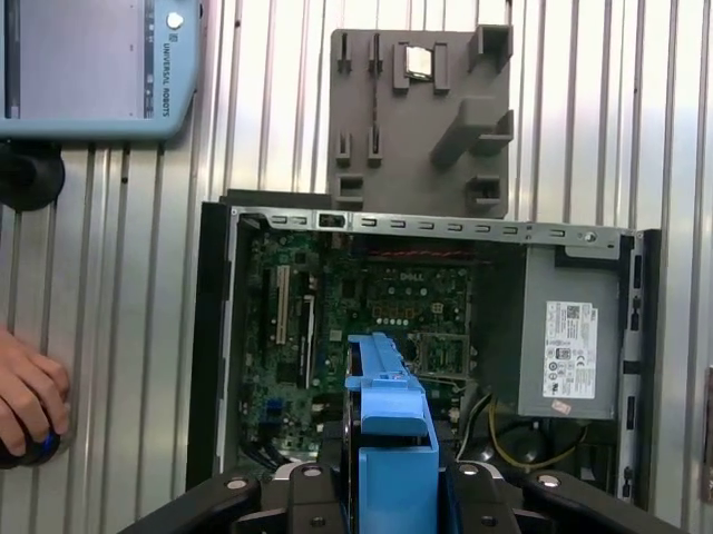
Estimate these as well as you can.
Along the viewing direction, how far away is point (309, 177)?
Point (309, 177) sits about 516 mm away.
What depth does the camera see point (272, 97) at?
Depth: 517 mm.
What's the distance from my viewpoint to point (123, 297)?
509 mm, roughly.
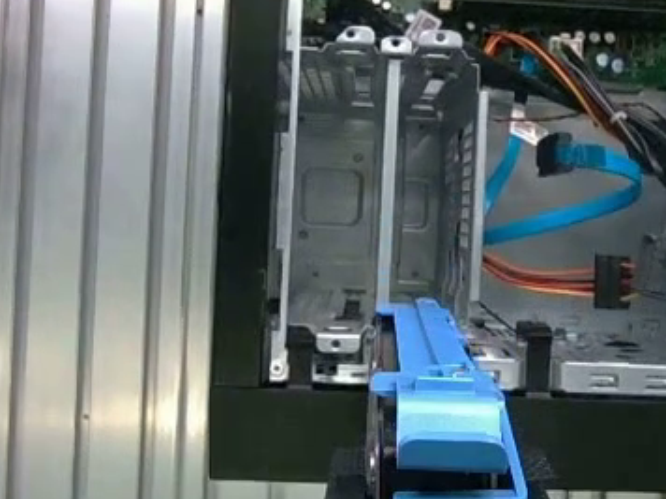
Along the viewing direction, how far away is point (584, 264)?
Point (584, 264) sits about 406 mm away.
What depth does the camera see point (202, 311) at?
Depth: 459 mm.
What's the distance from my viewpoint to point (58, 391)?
464 mm, roughly.
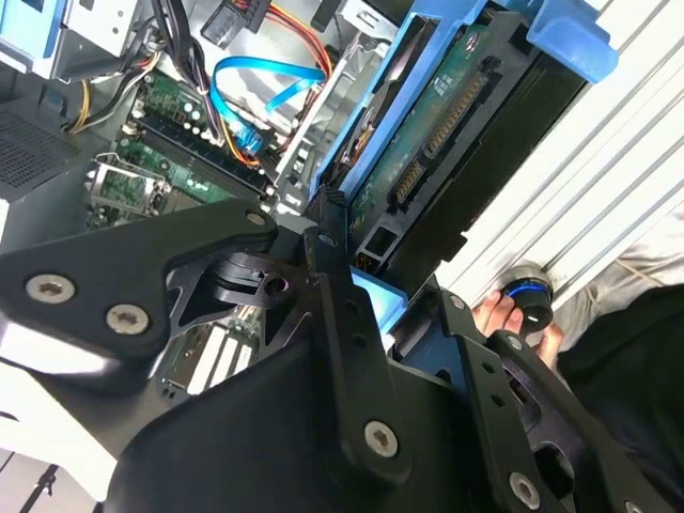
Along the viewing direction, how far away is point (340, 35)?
Point (340, 35) sits about 346 mm away.
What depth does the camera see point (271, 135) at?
Depth: 372 mm.
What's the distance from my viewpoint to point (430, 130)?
115 mm, roughly.
